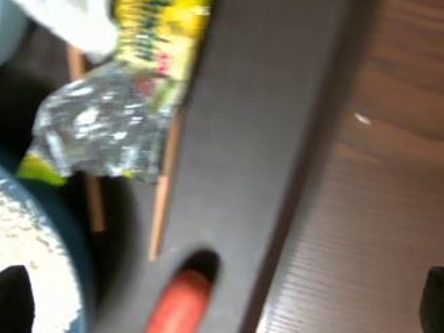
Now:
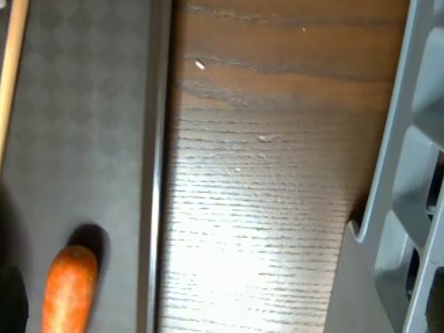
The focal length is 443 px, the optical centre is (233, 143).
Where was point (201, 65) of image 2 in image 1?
[365, 120]
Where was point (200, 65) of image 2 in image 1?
[363, 120]
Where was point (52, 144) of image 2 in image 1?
[193, 167]
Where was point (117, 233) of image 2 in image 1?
[235, 266]
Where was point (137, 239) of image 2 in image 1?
[253, 275]
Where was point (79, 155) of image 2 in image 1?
[217, 183]
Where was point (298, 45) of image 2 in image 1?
out of view
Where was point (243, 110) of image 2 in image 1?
[394, 170]
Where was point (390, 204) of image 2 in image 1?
out of view
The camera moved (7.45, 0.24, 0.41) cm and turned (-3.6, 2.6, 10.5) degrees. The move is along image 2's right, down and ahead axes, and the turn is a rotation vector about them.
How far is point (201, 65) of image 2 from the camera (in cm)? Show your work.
In image 1: (365, 120)
Lens distortion: small
Without the rotation = (365, 120) rotated by (3.6, -2.6, -10.5) degrees = (335, 71)
Parallax in x = 335 - 201 = 134 px
Pixels from centre = 335 - 233 = 102 px
Depth = (focal length * move right - pixels from centre * move ahead) / parallax = (443 * 7.45 - 102 * 0.41) / 134 = (3300.35 - 41.82) / 134 = 3258.53 / 134 = 24.3 cm
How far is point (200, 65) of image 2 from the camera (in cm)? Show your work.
In image 1: (363, 120)
Lens distortion: small
Without the rotation = (363, 120) rotated by (3.6, -2.6, -10.5) degrees = (334, 71)
Parallax in x = 334 - 200 = 134 px
Pixels from centre = 334 - 233 = 101 px
Depth = (focal length * move right - pixels from centre * move ahead) / parallax = (443 * 7.45 - 101 * 0.41) / 134 = (3300.35 - 41.41) / 134 = 3258.94 / 134 = 24.3 cm
